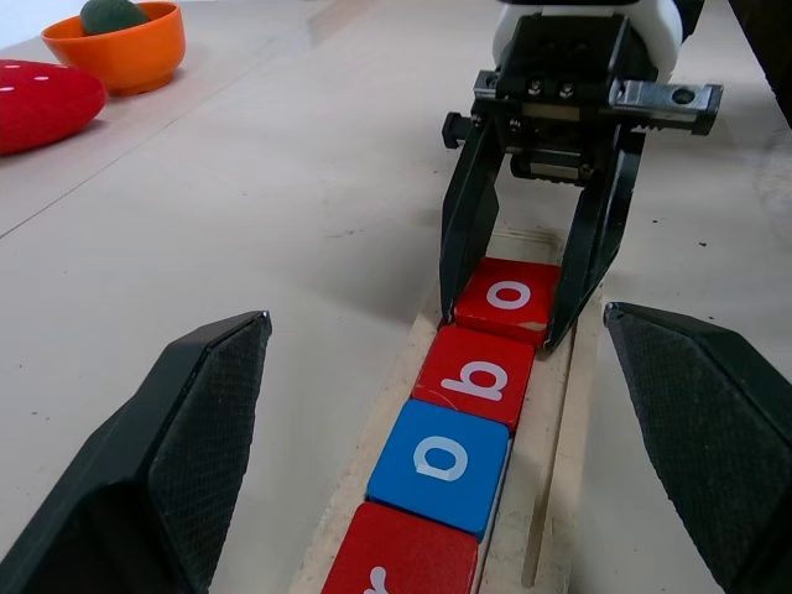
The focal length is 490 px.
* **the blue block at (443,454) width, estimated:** 3.0 cm
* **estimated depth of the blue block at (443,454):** 12.5 cm
